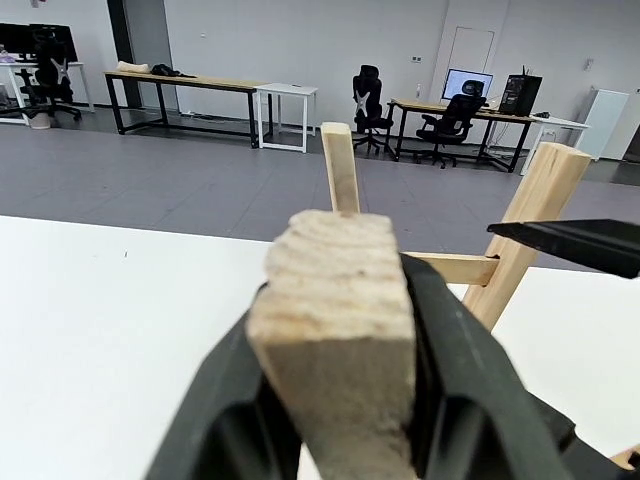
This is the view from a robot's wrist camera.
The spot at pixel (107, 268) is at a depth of 41 cm.
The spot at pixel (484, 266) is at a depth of 22 cm.
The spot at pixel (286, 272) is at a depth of 7 cm.
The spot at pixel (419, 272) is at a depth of 7 cm.
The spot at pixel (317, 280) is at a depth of 7 cm.
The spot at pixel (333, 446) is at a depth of 7 cm.
